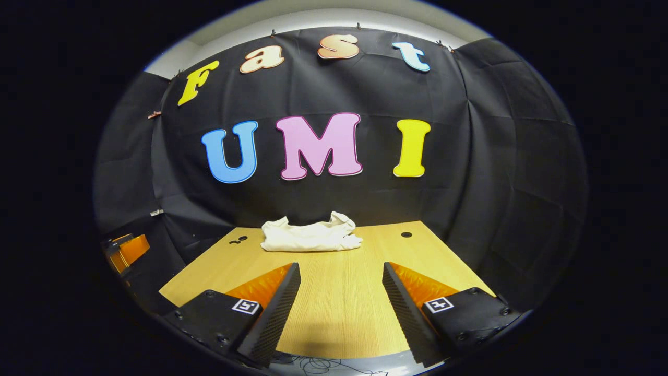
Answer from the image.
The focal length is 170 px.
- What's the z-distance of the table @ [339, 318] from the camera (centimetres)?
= 31.8
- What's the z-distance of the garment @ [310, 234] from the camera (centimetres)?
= 79.7
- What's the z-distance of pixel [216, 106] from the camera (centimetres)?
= 56.8
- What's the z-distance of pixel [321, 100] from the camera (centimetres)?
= 62.1
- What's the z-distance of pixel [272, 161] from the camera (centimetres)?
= 70.4
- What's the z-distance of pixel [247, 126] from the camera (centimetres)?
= 63.1
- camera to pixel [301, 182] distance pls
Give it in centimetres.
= 75.5
